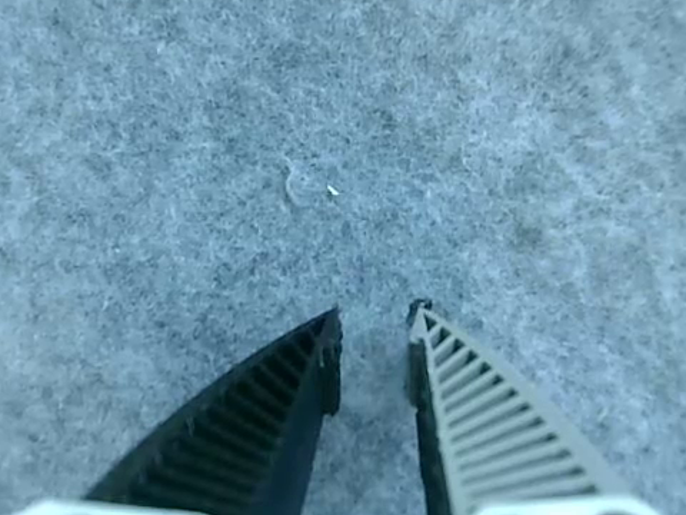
Does the surface at (130, 45) fall at a range of less than 8.7 inches from the camera? Yes or no? -> Yes.
Let me know the depth of the surface at (573, 346). (in inches) Digits only. -> 5.1
Looking at this photo, what's the depth of the surface at (659, 233) (inches)? Digits only. -> 5.0
Give me the depth of the surface at (97, 404). (in inches) Digits only. -> 5.7
From the camera, how far is the surface at (389, 369) (inches)? Digits only. -> 5.3
